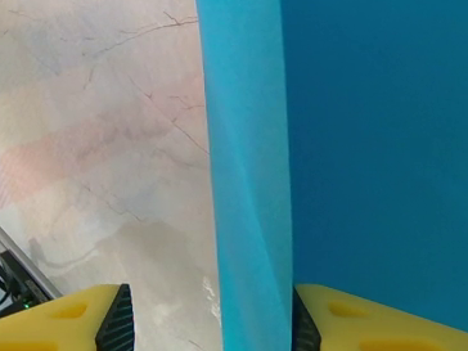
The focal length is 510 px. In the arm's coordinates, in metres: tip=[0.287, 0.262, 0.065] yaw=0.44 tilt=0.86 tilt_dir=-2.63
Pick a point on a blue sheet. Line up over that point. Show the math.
Blue sheet: pixel (400, 27)
Where the gripper would land: (376, 188)
Error right in the picture ≈ 0.005 m
Error up in the picture ≈ 0.045 m
Picture right, in the arm's axes = (cos(yaw), sin(yaw)) = (cos(0.44), sin(0.44)) = (0.905, 0.426)
Picture up, in the arm's axes = (-sin(yaw), cos(yaw)) = (-0.426, 0.905)
Move = error right * picture right + error up * picture up = 0.005 * (0.905, 0.426) + 0.045 * (-0.426, 0.905) = (-0.015, 0.043) m
New position = tip + move = (0.287, 0.262) + (-0.015, 0.043) = (0.272, 0.305) m
Distance to move = sqrt((-0.015)^2 + 0.043^2) = 0.046 m
Already lined up (within 0.02 m)? 0.046 >= 0.02, so no
